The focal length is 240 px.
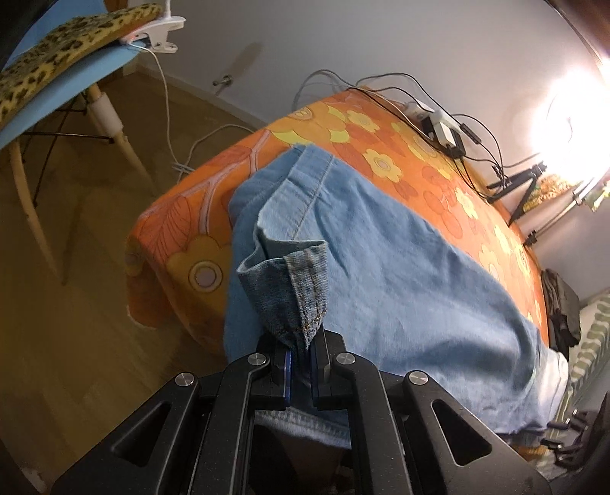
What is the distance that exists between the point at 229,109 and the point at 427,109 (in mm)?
734

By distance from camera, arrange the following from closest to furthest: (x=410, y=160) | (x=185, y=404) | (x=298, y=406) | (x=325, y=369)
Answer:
(x=185, y=404), (x=325, y=369), (x=298, y=406), (x=410, y=160)

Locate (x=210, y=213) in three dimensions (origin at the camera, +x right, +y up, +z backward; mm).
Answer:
(-75, 31, -180)

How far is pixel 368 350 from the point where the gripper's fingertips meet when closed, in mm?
66

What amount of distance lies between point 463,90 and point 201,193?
0.643 metres

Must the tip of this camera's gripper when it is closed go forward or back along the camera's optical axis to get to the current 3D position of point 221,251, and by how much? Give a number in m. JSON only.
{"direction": "forward", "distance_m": 0.037}

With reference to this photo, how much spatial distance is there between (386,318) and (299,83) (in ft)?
2.382

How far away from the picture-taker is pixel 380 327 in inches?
6.63

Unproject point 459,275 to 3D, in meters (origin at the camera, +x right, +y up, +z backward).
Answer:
(0.190, -0.029, -0.232)

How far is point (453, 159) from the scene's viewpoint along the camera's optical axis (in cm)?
44.6

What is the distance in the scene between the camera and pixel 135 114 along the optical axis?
2.086 feet

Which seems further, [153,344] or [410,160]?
[153,344]

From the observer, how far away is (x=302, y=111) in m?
0.306

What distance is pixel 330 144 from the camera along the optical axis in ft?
0.914

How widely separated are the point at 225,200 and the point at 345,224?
108 millimetres

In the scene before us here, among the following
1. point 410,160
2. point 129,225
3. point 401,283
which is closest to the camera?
point 401,283

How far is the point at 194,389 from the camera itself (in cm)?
6.2

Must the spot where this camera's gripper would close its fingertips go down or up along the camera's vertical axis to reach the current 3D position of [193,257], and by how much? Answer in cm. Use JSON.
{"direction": "up", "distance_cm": 3.0}

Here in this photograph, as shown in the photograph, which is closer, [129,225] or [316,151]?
[316,151]

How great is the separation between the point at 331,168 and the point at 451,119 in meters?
0.447

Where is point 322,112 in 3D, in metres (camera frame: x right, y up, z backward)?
(0.034, 0.223, -0.324)

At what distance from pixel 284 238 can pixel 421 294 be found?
141 millimetres

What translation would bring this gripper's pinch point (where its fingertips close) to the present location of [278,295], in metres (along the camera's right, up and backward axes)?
(-0.009, 0.016, 0.035)

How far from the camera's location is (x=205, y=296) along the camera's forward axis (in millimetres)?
149

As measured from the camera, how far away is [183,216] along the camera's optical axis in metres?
0.170

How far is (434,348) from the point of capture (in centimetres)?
17.0

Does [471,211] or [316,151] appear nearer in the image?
[316,151]
